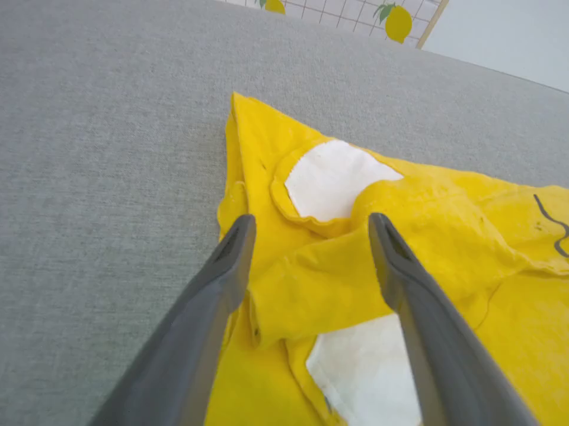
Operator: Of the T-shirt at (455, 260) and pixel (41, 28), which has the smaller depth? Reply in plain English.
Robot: Closer: the T-shirt at (455, 260)
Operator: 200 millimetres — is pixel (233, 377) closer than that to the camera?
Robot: Yes.
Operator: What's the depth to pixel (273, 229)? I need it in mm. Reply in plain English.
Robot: Roughly 139 millimetres.
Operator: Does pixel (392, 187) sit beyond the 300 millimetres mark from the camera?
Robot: No.
